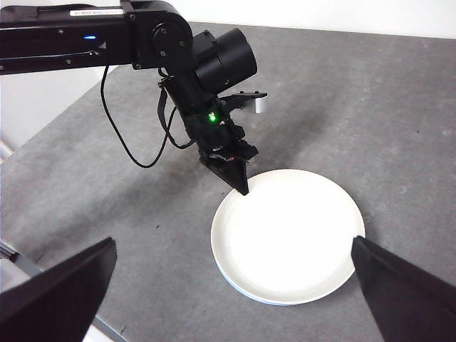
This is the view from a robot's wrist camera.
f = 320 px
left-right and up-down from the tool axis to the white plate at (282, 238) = 71 mm right, then 189 mm down
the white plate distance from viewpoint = 466 mm
